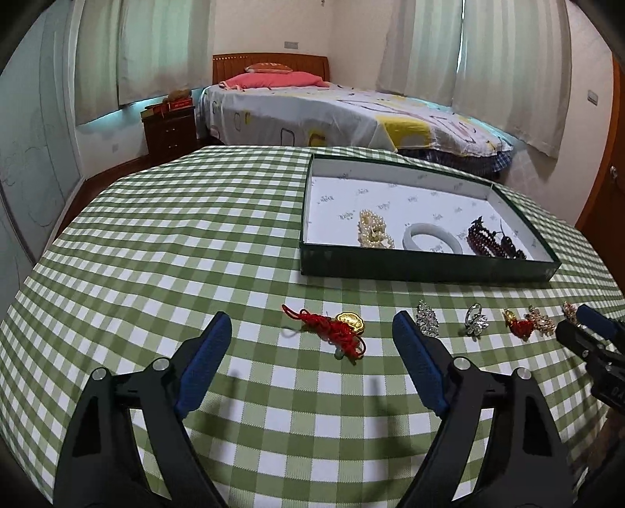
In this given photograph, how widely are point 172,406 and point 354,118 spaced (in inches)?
25.53

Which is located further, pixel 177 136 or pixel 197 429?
pixel 177 136

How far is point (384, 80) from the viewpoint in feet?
5.619

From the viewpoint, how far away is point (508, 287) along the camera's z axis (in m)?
0.196

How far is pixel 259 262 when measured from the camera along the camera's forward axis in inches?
8.24

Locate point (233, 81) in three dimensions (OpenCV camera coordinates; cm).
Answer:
(-67.8, -146.5, 159.5)

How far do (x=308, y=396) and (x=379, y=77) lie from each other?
7.968 feet

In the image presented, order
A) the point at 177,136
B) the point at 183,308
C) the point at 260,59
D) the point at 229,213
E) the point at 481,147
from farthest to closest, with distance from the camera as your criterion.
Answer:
the point at 260,59 > the point at 177,136 > the point at 481,147 > the point at 229,213 > the point at 183,308

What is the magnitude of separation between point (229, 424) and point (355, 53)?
9.361 ft

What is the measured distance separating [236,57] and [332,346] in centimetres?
256.3

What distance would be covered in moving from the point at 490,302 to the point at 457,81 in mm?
1902

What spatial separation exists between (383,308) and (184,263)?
179 mm

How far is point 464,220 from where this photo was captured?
287 millimetres

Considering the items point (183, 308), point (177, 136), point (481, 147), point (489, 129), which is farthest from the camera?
point (177, 136)

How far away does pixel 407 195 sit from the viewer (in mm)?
324

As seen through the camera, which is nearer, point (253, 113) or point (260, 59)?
point (253, 113)

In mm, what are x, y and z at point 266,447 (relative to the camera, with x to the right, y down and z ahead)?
(-26, 108, 99)

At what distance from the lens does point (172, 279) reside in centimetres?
18.6

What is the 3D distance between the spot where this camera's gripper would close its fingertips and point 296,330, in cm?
3.8

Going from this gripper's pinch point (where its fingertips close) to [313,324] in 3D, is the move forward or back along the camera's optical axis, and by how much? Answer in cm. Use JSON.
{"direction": "forward", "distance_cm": 2.7}

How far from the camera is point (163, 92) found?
4.787 feet

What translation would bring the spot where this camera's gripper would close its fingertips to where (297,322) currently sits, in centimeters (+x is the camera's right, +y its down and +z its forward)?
(-1.0, 1.5, 3.6)

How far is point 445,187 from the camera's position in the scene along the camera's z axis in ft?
1.135

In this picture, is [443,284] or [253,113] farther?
[253,113]

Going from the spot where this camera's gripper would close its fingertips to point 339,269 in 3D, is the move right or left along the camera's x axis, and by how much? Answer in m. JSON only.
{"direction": "right", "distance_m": 0.022}

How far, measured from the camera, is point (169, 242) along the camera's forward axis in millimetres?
222

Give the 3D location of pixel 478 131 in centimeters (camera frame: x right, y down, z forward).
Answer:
(98.8, -72.5, 105.0)
